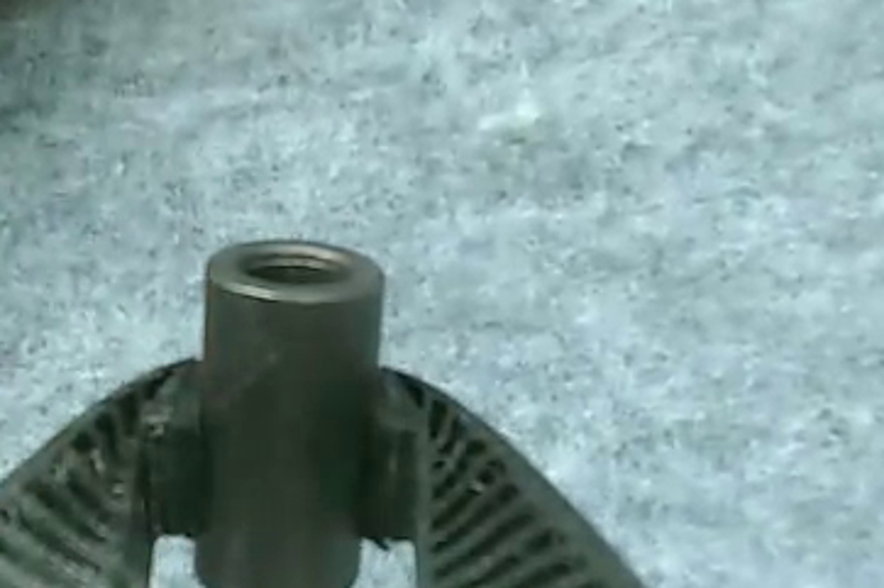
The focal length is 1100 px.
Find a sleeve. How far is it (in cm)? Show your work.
Position in the image: (289, 311)
Edge pixels: (199, 423), (372, 431)
Apparent size = sqrt((372 - 199)^2 + (431 - 423)^2) = 173 px
True size ≈ 1.8 cm
Depth = focal length * true size / apparent size = 1100 * 1.8 / 173 = 11.4 cm
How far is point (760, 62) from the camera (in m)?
0.164
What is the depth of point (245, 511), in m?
0.113
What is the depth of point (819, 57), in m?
0.162
